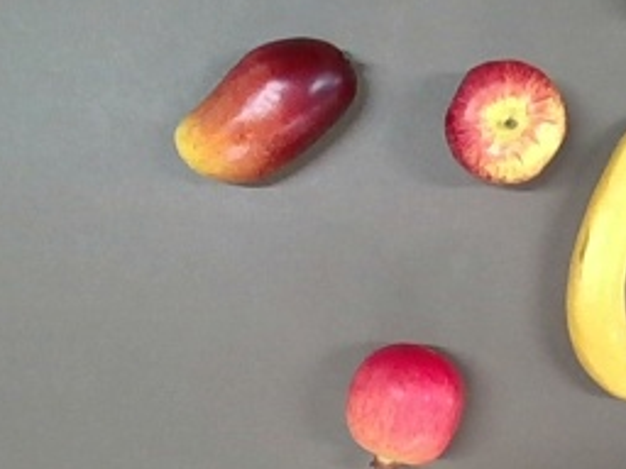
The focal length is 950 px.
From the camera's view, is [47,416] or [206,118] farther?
[47,416]

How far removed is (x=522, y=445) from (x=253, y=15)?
1.113 ft

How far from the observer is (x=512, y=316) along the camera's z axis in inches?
24.85

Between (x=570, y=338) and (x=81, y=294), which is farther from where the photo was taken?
(x=81, y=294)

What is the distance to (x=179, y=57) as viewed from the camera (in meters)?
0.664

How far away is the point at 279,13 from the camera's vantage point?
2.140ft

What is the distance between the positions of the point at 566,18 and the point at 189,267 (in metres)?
0.300

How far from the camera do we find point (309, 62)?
60.0 cm

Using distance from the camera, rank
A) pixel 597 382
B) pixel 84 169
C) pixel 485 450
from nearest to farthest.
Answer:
pixel 597 382 < pixel 485 450 < pixel 84 169

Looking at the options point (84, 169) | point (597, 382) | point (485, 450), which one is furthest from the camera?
point (84, 169)

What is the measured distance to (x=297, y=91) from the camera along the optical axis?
0.598 meters

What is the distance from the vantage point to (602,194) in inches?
22.99

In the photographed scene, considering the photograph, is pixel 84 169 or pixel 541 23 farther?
pixel 84 169

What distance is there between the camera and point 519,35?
62.6 centimetres

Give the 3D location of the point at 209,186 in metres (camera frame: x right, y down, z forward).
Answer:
(-0.069, -0.030, 0.664)

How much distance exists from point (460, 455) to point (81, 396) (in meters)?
0.272

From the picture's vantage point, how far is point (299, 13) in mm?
650

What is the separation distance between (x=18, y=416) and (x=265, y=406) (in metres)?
0.180

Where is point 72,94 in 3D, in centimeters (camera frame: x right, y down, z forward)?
(-16.0, -9.2, 67.8)

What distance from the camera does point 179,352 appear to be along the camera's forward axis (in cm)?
67.1

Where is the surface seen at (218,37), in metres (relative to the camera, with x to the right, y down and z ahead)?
(-0.060, -0.127, 0.659)

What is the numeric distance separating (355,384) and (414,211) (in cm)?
12.5

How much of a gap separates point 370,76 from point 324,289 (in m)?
0.144
